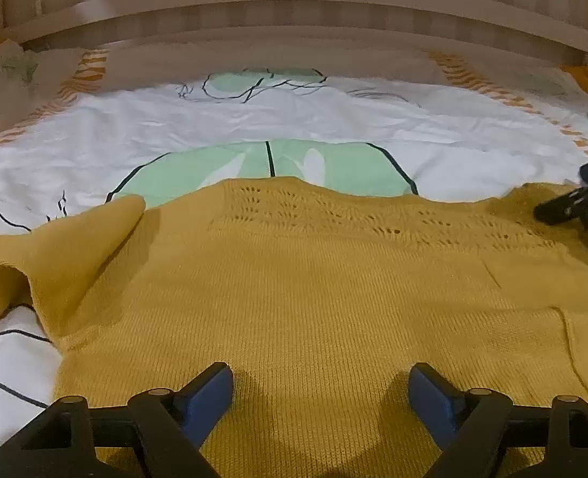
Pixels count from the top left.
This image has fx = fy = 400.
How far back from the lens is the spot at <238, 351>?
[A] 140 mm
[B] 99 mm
A
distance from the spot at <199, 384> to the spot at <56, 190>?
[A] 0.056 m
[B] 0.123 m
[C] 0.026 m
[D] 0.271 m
D
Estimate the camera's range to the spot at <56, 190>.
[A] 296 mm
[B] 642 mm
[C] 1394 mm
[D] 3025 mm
A
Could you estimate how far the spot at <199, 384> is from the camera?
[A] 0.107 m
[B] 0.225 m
A
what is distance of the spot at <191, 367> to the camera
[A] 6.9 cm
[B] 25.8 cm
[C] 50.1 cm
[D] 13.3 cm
D
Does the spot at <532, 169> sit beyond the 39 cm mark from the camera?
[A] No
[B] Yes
A
